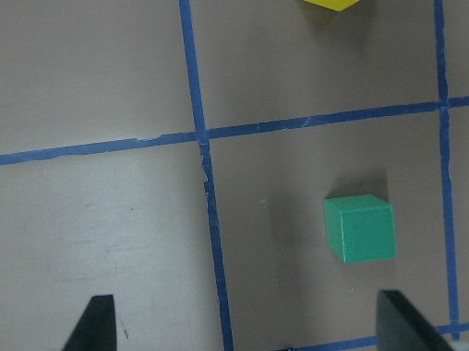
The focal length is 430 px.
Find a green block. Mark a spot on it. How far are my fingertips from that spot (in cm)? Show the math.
Where the fingertips would meet: at (242, 302), depth ≈ 16.0 cm
Green block: at (359, 221), depth ≈ 38.8 cm
Ahead = object depth − fingertip depth = 38.8 − 16.0 = 22.8 cm
Right of the fingertips ≈ 12.4 cm
Down from the fingertips ≈ 0.8 cm
Straight-line distance = √(ahead² + right² + down²) = √(22.8² + 12.4² + 0.8²) = 26.0 cm
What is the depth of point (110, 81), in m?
0.415
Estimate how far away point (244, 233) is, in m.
0.437
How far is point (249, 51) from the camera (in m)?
0.417
